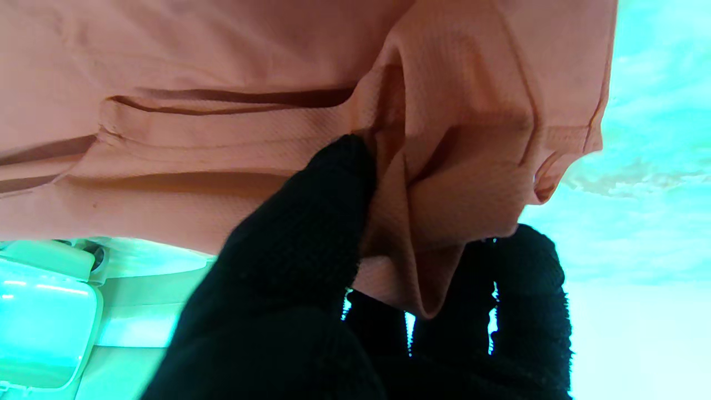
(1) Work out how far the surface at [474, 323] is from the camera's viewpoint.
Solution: 10.7 centimetres
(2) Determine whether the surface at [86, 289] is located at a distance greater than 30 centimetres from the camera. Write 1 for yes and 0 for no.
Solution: 1
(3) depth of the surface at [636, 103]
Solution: 14.4 centimetres
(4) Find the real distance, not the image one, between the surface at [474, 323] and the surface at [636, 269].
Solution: 37.3 centimetres
